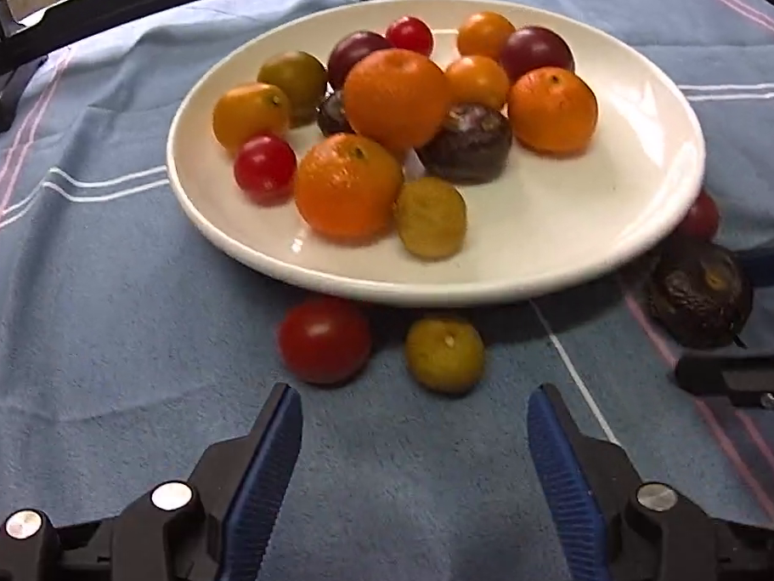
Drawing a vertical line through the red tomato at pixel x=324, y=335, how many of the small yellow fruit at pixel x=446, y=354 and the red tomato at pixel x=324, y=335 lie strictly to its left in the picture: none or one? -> none
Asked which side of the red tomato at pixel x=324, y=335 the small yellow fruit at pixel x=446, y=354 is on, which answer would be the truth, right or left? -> right
